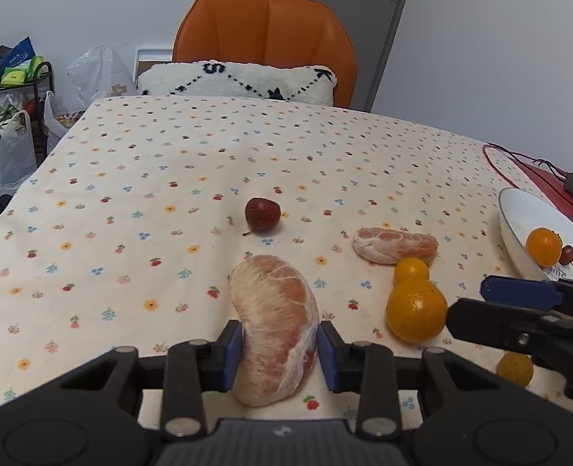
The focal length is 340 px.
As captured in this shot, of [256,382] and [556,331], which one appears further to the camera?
[256,382]

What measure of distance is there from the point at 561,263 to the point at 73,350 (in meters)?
0.471

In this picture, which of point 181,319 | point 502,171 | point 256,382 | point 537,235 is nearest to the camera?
point 256,382

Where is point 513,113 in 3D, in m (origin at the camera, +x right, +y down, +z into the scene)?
(0.849, -0.459, 0.987)

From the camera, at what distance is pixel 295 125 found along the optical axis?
1.331 feet

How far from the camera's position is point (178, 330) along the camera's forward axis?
16.6 centimetres

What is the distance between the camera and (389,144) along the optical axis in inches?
16.76

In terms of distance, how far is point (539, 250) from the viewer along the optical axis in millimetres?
273

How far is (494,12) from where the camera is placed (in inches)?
37.85

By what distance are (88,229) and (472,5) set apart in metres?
1.649

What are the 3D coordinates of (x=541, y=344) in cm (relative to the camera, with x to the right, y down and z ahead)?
(9.8, 4.1, 9.5)

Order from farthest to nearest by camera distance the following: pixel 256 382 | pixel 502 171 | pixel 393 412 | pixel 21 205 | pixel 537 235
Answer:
pixel 502 171
pixel 537 235
pixel 21 205
pixel 256 382
pixel 393 412

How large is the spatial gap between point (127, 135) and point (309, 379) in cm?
29.3

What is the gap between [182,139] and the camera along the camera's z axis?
325 millimetres

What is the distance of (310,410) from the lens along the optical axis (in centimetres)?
14.7

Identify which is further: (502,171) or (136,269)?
(502,171)

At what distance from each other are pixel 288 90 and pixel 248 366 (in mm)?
752

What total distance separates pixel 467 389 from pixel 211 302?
142 millimetres

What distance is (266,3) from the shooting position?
2.480 feet

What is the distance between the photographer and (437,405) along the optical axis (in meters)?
0.068

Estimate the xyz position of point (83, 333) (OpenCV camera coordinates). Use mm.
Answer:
(-108, 52, 149)

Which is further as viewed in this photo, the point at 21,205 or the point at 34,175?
the point at 34,175

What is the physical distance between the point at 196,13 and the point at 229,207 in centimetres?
67.6
